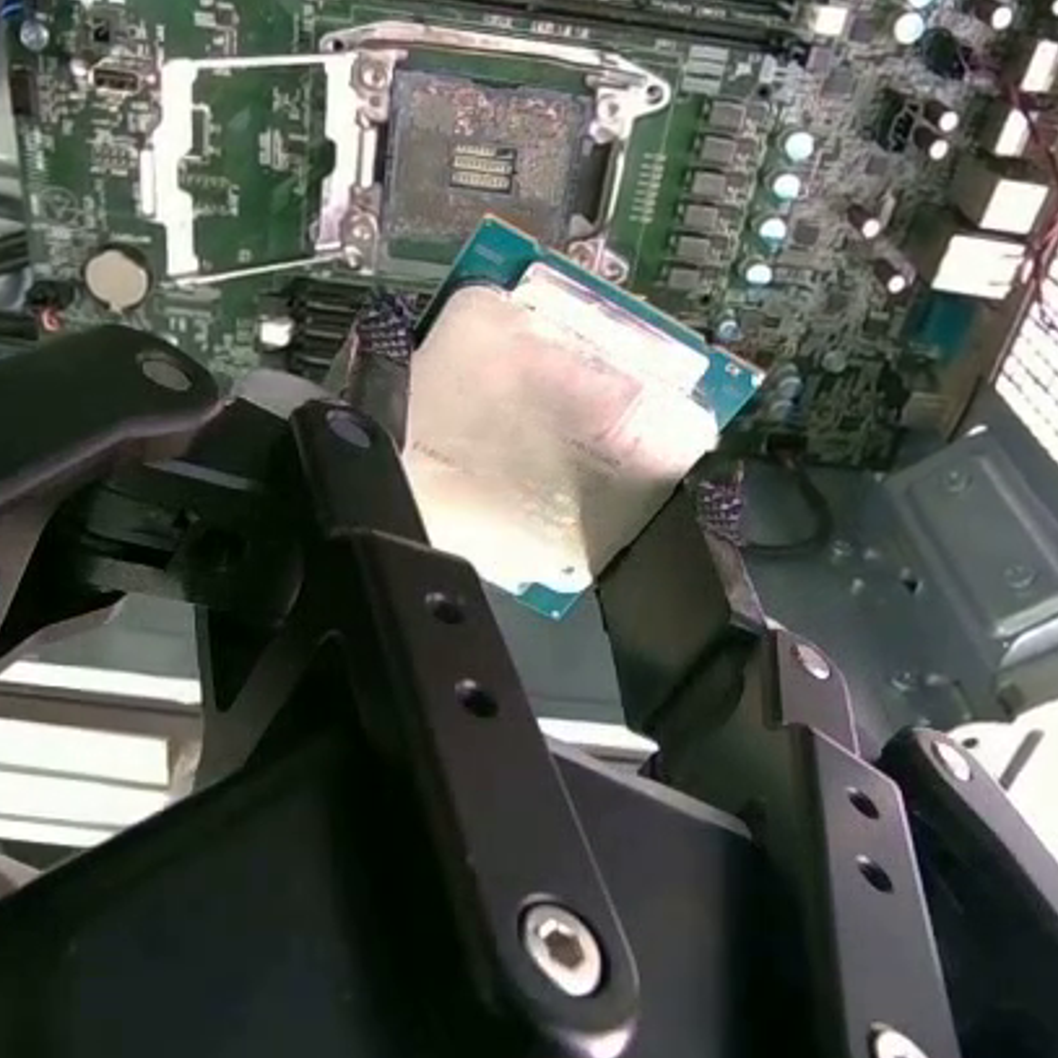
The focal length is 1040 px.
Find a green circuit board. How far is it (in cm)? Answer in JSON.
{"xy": [747, 11], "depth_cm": 28.7}
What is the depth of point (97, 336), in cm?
10.5
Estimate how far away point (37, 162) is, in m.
0.318
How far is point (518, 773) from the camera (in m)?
0.074
